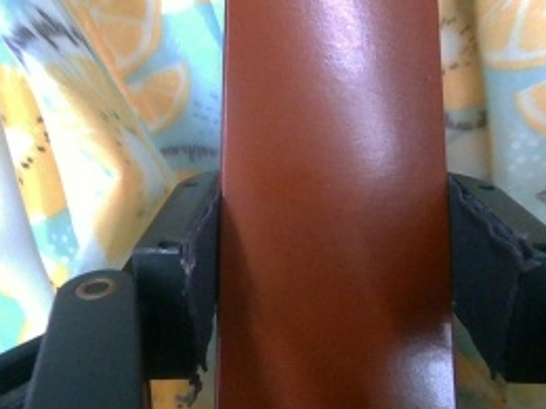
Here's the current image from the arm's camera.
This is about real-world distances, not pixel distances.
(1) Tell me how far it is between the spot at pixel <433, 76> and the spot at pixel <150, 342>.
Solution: I get 2.9 inches.
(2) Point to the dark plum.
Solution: The camera can't see the dark plum from here.
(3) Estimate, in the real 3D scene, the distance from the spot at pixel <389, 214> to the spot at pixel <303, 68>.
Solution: Best guess: 1.4 inches.
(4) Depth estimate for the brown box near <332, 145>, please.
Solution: The depth is 3.6 inches.
